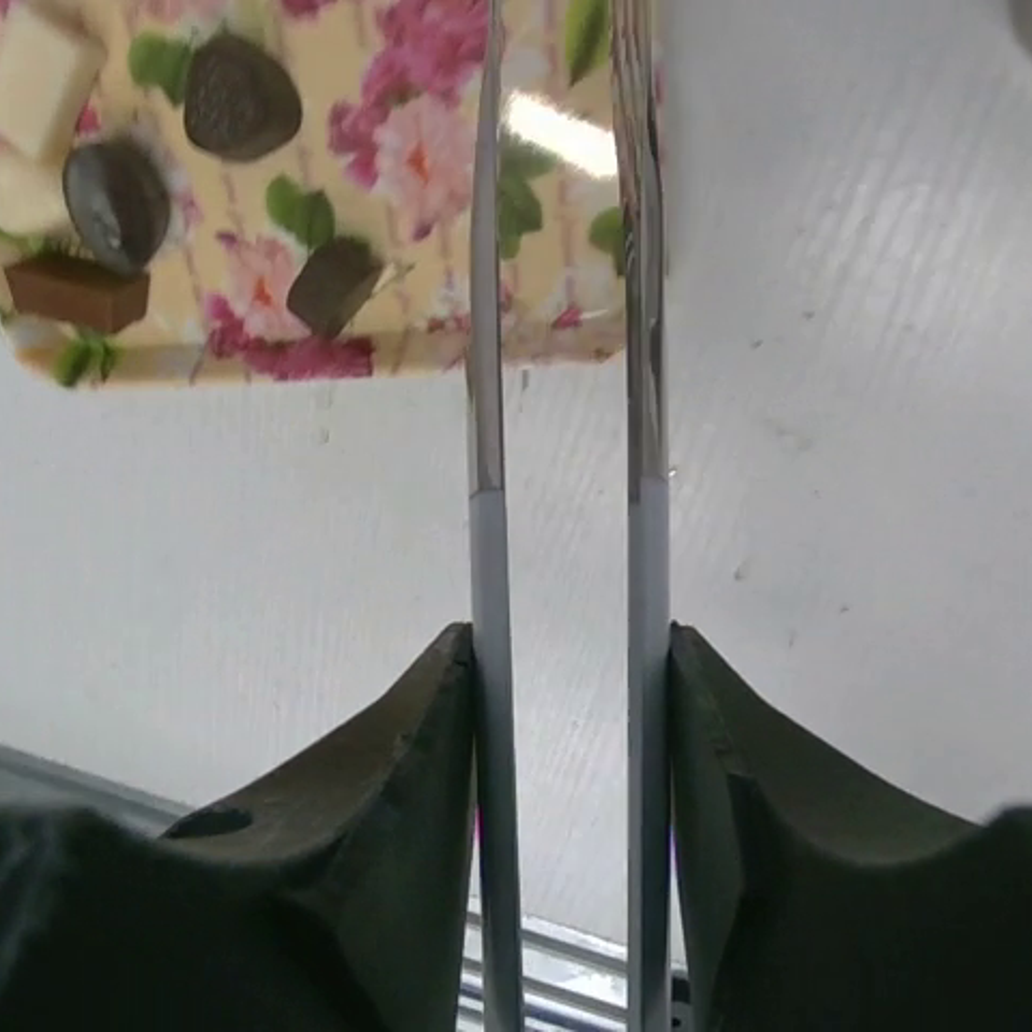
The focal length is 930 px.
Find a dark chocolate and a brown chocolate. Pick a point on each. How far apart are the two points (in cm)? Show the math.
Dark chocolate: at (117, 194), depth ≈ 26.0 cm
Brown chocolate: at (332, 289), depth ≈ 26.2 cm
Difference in the image plane ≈ 6.6 cm
Depth difference = 26.2 − 26.0 = 0.2 cm
Distance = √(difference in the image plane² + depth difference²) = √(6.6² + 0.2²) = 6.6 cm
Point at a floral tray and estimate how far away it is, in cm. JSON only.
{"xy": [370, 173], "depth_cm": 26.5}
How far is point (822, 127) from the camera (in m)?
0.246
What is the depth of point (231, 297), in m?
0.288
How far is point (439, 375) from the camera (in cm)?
29.3
